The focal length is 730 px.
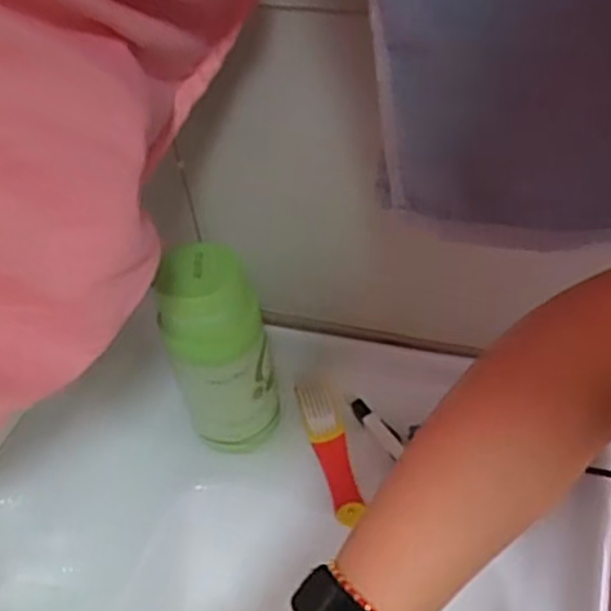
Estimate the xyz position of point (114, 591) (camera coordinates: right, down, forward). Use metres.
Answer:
(-0.154, 0.229, 0.596)

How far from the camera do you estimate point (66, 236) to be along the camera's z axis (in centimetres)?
32.8

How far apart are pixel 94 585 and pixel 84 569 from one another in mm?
16

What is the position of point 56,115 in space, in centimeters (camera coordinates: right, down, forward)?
(-10.6, -8.1, 31.5)

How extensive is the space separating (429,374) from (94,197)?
396mm

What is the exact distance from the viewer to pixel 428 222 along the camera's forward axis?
398 millimetres

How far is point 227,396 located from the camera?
1.947 feet

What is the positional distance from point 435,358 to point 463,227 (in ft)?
0.930

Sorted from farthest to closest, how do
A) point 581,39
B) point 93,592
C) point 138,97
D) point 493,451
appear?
point 93,592, point 138,97, point 581,39, point 493,451

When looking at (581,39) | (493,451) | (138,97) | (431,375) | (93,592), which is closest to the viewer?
(493,451)

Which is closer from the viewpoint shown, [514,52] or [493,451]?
[493,451]

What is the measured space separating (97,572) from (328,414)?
227 mm

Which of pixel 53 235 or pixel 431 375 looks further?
pixel 431 375

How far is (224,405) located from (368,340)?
0.153 metres

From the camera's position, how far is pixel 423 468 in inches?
11.84

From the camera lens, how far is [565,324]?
0.976 feet

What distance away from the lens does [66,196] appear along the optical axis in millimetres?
320

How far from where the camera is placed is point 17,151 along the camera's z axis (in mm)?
299

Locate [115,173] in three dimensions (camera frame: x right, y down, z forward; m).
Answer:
(-0.088, -0.062, 0.344)

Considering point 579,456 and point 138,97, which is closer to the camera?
point 579,456

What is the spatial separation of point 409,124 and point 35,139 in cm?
17.6

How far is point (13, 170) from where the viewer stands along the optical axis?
30.1cm

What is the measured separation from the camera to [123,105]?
1.163ft
